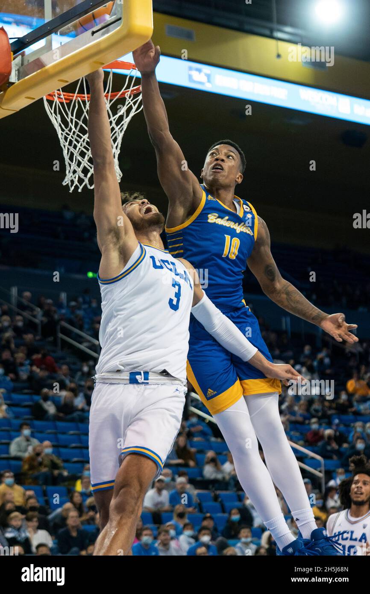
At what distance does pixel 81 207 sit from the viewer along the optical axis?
17422 millimetres

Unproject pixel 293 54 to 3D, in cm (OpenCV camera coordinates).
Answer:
(199, -443, 1371)

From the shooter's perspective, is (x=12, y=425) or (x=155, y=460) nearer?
(x=155, y=460)

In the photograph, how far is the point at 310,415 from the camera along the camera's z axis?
14.4 meters

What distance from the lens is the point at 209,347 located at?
4969mm

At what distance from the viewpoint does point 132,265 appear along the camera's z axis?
4254 millimetres

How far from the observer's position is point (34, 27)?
4465mm

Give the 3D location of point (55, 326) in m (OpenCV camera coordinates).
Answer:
(-2.52, 0.57, 14.59)

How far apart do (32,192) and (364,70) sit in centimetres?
763

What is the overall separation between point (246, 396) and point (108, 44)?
2.41m

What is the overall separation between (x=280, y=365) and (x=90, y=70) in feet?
7.17

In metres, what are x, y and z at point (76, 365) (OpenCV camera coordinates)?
(-2.05, 1.28, 14.11)

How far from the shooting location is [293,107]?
13.5 metres

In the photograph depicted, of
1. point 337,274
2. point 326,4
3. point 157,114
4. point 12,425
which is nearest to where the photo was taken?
point 157,114

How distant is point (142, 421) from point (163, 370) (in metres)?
0.32

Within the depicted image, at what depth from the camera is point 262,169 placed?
54.8 feet

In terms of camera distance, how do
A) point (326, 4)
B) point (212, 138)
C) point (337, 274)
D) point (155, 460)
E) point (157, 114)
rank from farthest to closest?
point (337, 274) → point (212, 138) → point (326, 4) → point (157, 114) → point (155, 460)

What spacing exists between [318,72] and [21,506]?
30.9ft

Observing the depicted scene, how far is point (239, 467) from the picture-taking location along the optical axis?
15.6ft

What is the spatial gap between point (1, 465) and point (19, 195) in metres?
8.23

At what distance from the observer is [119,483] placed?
150 inches

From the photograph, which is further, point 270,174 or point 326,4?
point 270,174

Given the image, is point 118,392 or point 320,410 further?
point 320,410
